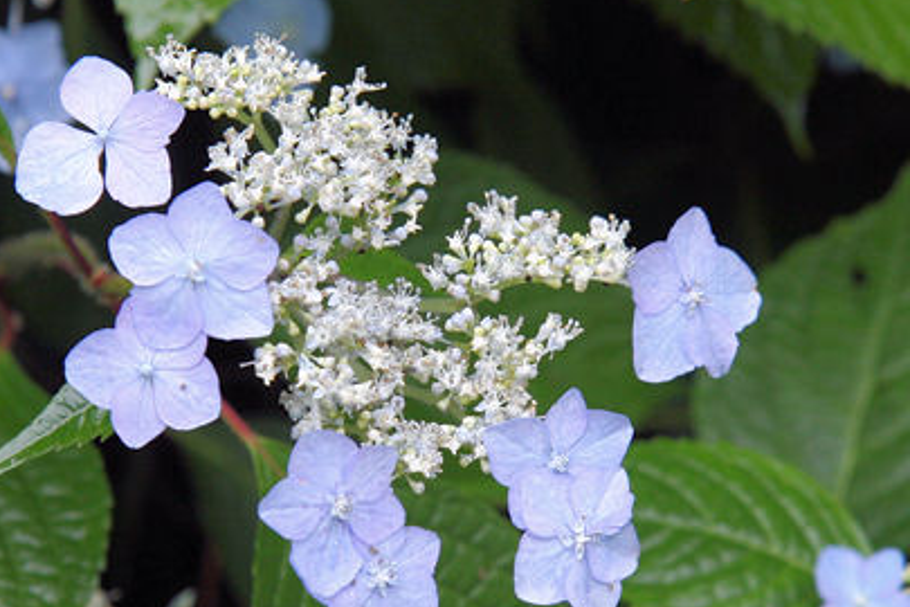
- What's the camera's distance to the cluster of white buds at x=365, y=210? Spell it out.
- Thirty-one centimetres.
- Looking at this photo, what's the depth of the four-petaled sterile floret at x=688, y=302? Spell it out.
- Thirty-one centimetres.
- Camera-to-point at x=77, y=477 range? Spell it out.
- Thirty-eight centimetres.
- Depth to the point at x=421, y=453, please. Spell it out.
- Thirty centimetres.
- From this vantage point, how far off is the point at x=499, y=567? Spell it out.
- Thirty-six centimetres.
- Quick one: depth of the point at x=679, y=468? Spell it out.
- Forty-one centimetres.
